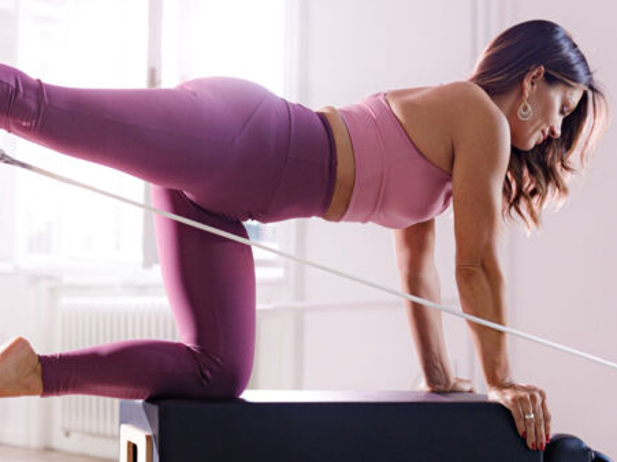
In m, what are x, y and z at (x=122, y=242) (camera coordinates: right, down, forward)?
(-0.84, 0.05, 6.09)

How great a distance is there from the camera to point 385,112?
257 centimetres

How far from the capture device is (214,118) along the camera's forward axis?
2363 millimetres

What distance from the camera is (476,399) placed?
2.46 meters

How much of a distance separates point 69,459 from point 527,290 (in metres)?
2.61

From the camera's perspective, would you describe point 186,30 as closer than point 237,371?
No

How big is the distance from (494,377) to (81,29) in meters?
3.88

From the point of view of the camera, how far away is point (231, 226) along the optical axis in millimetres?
2571

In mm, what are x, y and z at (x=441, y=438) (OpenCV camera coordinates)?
(224, 357, 2392)

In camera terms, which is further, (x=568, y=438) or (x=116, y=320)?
(x=116, y=320)

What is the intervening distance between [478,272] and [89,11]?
12.5ft

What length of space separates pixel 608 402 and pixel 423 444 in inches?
68.5

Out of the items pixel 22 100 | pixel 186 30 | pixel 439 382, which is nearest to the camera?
pixel 22 100

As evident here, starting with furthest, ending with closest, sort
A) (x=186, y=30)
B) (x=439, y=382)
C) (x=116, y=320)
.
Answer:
1. (x=116, y=320)
2. (x=186, y=30)
3. (x=439, y=382)

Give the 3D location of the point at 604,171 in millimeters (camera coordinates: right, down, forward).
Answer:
(829, -169, 4036)

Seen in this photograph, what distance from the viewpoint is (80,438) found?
623 centimetres

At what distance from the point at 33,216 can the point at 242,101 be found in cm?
373

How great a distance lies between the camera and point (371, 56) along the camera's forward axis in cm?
485

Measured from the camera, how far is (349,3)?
4.96 metres

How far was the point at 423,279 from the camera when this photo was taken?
288 cm

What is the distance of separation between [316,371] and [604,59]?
1.58 m

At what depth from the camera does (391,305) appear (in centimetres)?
472
